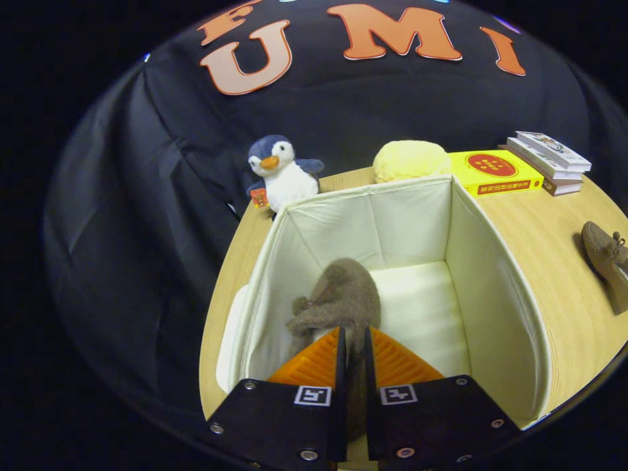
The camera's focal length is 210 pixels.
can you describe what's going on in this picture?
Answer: a gripper with orange fingers is reaching into an open fabric bin that has a fuzzy brown item inside. the bin sits on a wooden table with a penguin plush, a fluffy yellow thing, a flat box, some stacked books or boxes and a brown shoe around it. behind the table there's a dark cloth backdrop with big orange letters on it.
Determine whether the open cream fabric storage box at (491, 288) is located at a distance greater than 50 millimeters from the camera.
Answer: yes
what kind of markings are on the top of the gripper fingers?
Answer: each one has a small black and white square marker that looks like a fiducial tag.
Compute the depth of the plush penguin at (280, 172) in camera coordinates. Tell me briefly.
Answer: Somewhere near 424 millimeters.
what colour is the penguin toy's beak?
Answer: its beak is orange.
